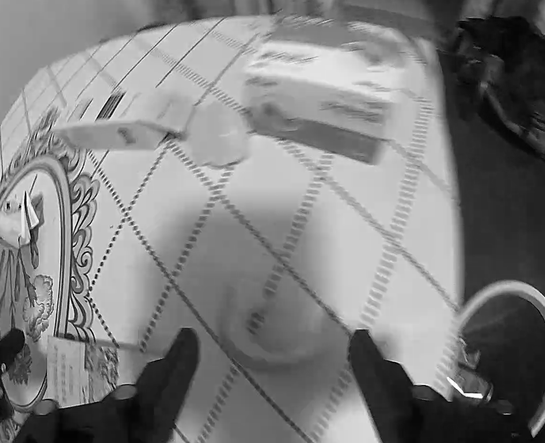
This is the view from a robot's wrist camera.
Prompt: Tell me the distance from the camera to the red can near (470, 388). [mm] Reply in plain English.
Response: Roughly 347 millimetres.

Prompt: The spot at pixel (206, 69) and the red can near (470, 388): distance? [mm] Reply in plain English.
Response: Close to 574 millimetres.

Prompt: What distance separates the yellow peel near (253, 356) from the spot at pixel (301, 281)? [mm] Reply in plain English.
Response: Somewhere around 48 millimetres.

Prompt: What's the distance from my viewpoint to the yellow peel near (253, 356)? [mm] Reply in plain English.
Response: That's 139 millimetres.

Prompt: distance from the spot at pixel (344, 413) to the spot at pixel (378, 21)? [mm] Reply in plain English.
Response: approx 1343 millimetres

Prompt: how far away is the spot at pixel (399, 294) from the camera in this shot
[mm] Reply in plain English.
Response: Depth: 147 millimetres.

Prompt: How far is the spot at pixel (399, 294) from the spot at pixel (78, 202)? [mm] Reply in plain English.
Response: Estimated: 233 millimetres.

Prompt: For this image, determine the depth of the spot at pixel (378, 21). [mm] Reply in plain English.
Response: 971 millimetres or so.

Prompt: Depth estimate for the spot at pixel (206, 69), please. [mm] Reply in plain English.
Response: The camera is 230 millimetres from the spot at pixel (206, 69).

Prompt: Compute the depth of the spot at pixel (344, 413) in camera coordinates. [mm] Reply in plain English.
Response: Around 126 millimetres.

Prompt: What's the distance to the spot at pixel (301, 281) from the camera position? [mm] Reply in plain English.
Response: Depth: 155 millimetres.

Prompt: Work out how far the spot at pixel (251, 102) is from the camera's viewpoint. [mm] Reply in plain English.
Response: It's roughly 171 millimetres from the lens.

